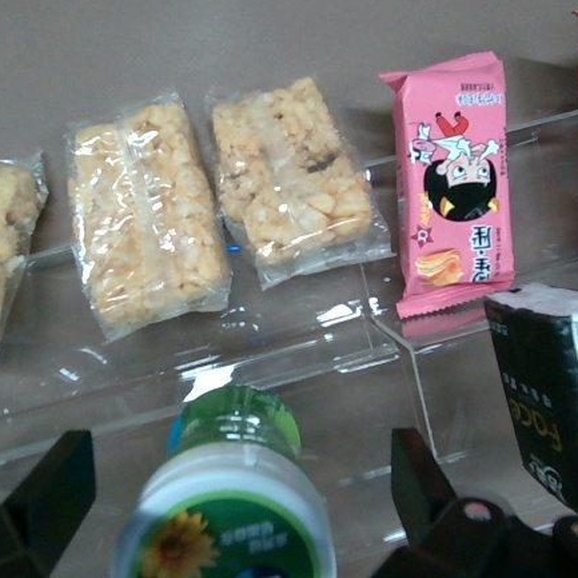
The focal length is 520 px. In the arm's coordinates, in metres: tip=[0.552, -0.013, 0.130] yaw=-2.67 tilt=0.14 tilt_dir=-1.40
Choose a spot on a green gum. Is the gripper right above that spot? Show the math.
Green gum: at (226, 506)
Going straight down, the gripper lands at: (247, 435)
Offset right in the image ≈ -0.004 m
Offset up in the image ≈ -0.006 m
Image right, in the arm's axes = (cos(yaw), sin(yaw)) = (cos(-2.67), sin(-2.67)) = (-0.891, -0.454)
Image up, in the arm's axes = (-sin(yaw), cos(yaw)) = (0.454, -0.891)
Move = offset right · image right + offset up · image up = -0.004 · (-0.891, -0.454) + (-0.006) · (0.454, -0.891) = (0.001, 0.007) m
Target = tip + move = (0.552, -0.013) + (0.001, 0.007) = (0.553, -0.006) m
Distance to move = √(0.001² + 0.007²) = 0.007 m
Lined up (within 0.02 m)? 0.007 < 0.02, so yes
